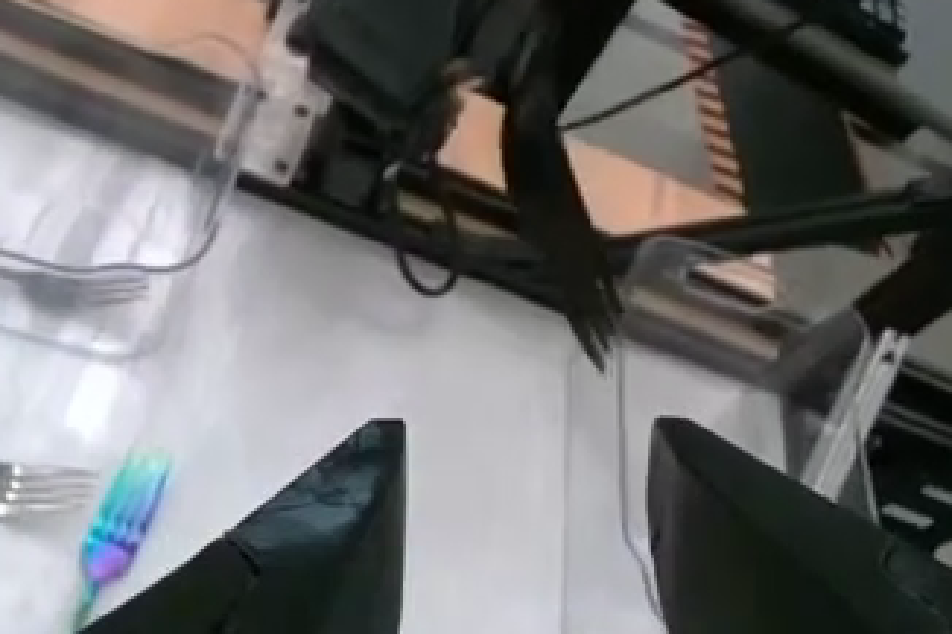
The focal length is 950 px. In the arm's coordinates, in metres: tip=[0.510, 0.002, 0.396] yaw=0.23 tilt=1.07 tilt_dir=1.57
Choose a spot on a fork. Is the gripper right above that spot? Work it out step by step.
Fork: pixel (1, 489)
Going straight down, the gripper lands: below the picture
Offset right in the picture ≈ -0.087 m
Offset up in the picture ≈ 0.164 m
Picture right, in the arm's axes = (cos(yaw), sin(yaw)) = (cos(0.23), sin(0.23)) = (0.974, 0.228)
Picture up, in the arm's axes = (-sin(yaw), cos(yaw)) = (-0.228, 0.974)
Move = offset right × picture right + offset up × picture up = -0.087 × (0.974, 0.228) + 0.164 × (-0.228, 0.974) = (-0.122, 0.140) m
New position = tip + move = (0.510, 0.002) + (-0.122, 0.140) = (0.388, 0.142) m
Distance to move = √((-0.122)² + 0.140²) = 0.186 m
Lined up (within 0.02 m)? 0.186 ≥ 0.02, so no
